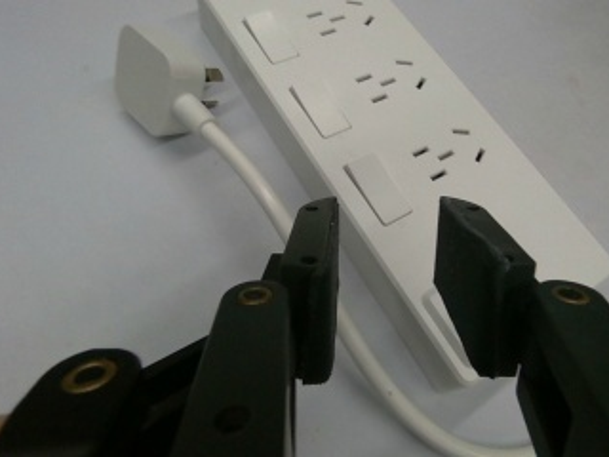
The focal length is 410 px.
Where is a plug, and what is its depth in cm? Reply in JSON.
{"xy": [162, 73], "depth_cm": 15.6}
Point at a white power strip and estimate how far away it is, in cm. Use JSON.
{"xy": [391, 141], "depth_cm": 17.1}
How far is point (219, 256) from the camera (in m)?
0.164
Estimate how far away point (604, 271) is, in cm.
16.3
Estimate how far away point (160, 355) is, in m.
0.146
